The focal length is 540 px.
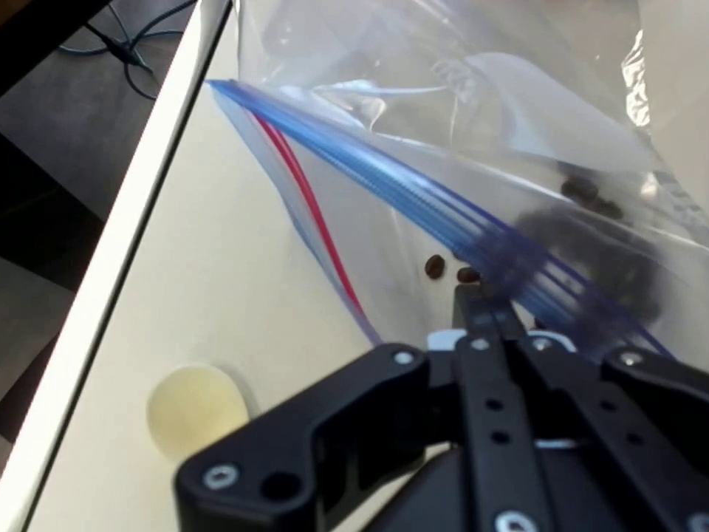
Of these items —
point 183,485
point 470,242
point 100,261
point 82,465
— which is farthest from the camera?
point 100,261

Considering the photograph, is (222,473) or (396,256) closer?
(222,473)

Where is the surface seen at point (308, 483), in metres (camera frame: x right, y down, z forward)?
(-0.007, 0.034, 0.086)

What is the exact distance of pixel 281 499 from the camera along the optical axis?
0.09 m

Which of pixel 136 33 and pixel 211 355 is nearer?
pixel 211 355

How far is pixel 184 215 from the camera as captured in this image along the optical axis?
0.812 ft

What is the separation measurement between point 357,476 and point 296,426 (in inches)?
0.84

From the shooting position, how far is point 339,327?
23.8cm

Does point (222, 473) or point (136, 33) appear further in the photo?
point (136, 33)

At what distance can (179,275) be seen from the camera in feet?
0.79

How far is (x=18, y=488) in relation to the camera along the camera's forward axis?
0.21 metres

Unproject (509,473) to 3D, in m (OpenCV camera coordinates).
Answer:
(0.022, 0.030, 0.077)

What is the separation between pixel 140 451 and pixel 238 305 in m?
0.07

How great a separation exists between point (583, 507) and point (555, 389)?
0.03 metres

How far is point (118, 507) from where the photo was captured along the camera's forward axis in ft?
0.70

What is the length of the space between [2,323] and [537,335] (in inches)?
47.22

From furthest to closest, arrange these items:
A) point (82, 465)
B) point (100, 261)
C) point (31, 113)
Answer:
point (31, 113) → point (100, 261) → point (82, 465)

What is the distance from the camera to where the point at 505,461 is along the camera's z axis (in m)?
0.08

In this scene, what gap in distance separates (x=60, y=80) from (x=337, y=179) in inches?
44.49

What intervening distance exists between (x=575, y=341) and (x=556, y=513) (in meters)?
0.09

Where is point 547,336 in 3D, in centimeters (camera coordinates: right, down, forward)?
(4.7, 1.7, 12.9)

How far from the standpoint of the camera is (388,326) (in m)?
0.24

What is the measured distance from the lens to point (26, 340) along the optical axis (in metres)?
1.08
